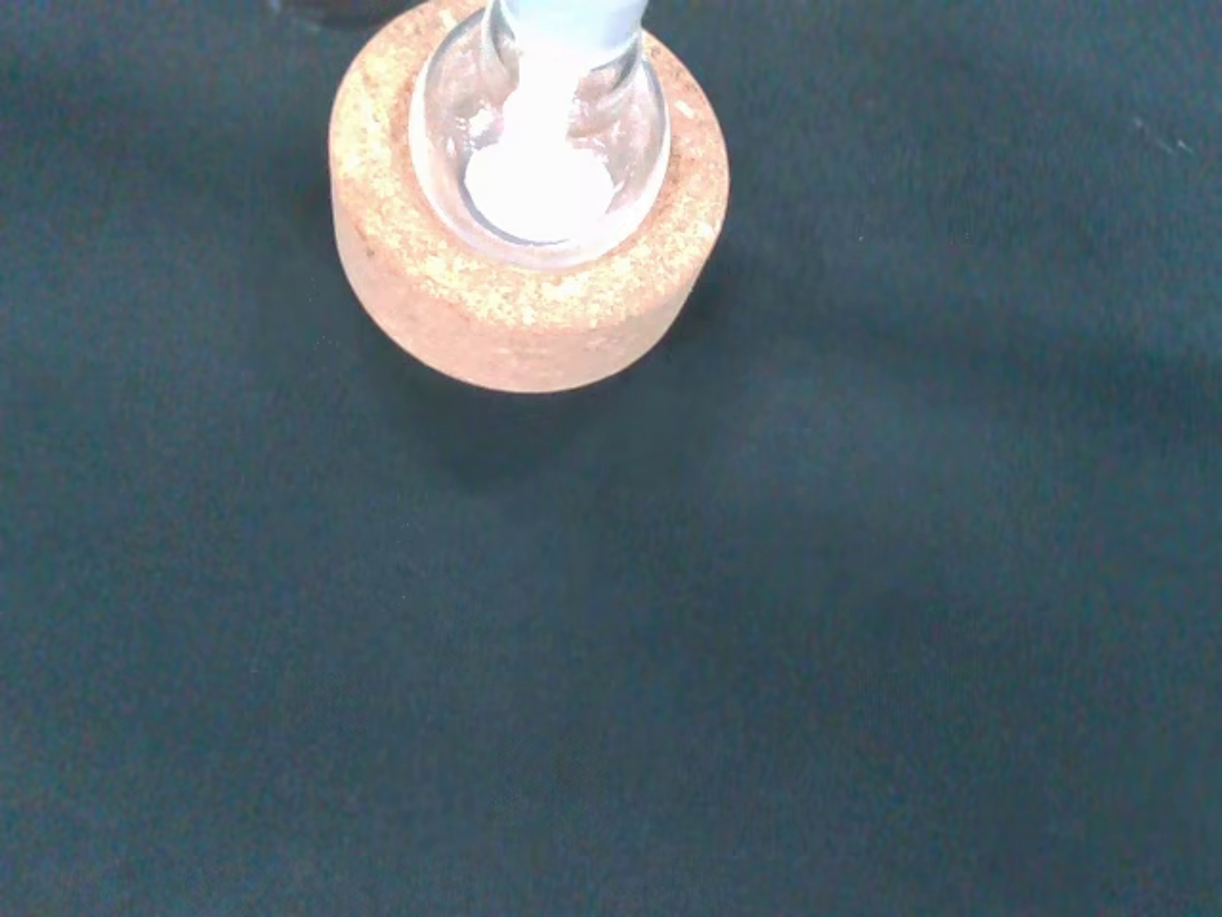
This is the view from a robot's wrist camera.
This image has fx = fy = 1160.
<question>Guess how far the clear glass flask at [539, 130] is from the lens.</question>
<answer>approximately 0.21m</answer>
